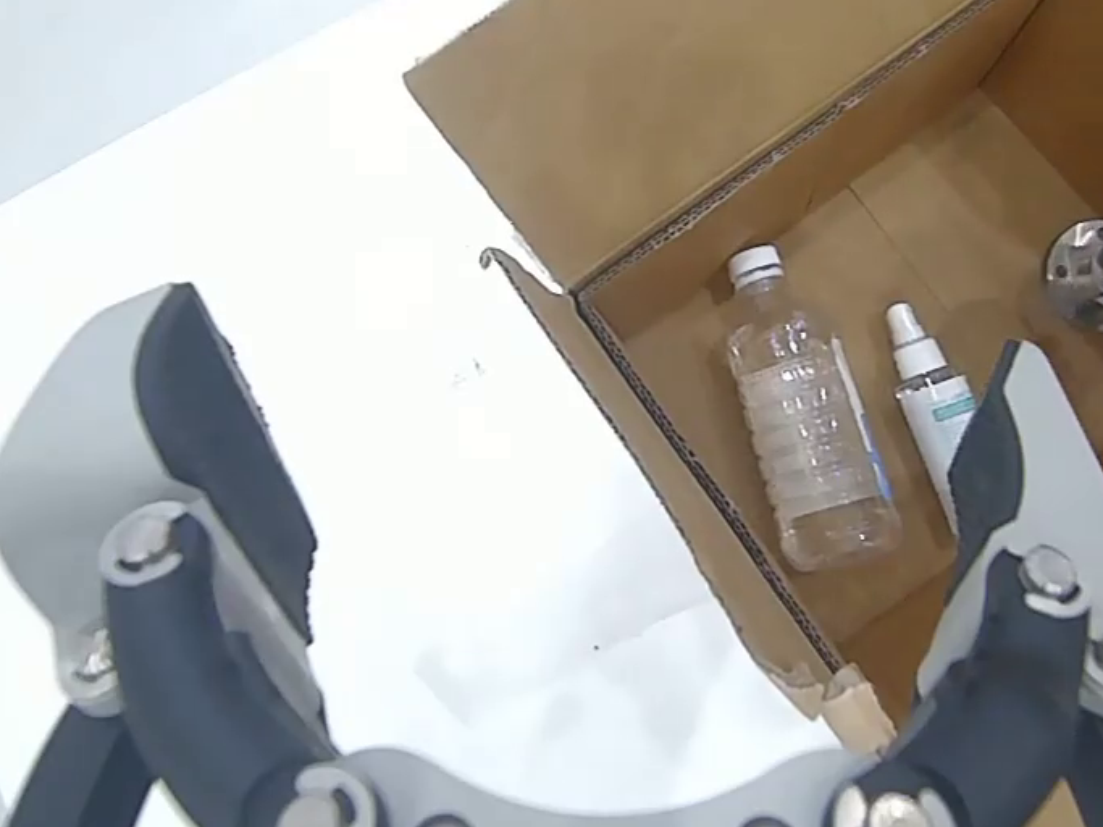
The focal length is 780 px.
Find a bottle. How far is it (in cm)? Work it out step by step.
Location: (822, 472)
Opposite edges: (749, 421), (857, 390)
Span in pixels = √((857 − 749)² + (421 − 390)²) = 112 px
Physical span ≈ 6.1 cm
Depth = focal length × physical span / span in pixels = 780 × 6.1 / 112 = 42.5 cm
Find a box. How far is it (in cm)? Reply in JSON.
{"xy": [887, 46], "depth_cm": 32.8}
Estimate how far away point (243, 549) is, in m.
0.091
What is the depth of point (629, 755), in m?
0.456
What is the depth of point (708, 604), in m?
0.465
